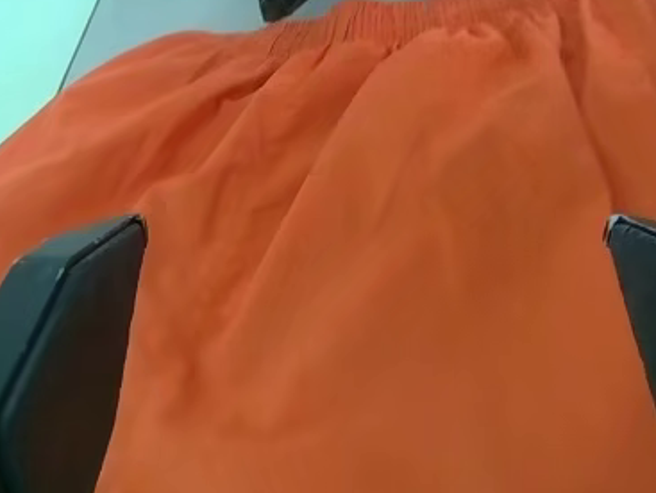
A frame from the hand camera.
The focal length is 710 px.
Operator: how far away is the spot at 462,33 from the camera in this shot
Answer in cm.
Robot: 29.5 centimetres
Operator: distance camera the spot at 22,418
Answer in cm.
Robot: 6.4 centimetres
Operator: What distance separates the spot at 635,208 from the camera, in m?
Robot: 0.228 metres
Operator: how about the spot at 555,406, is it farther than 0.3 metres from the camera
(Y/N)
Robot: N
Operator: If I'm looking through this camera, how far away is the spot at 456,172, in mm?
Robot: 256 millimetres
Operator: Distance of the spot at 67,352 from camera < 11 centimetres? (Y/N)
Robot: Y
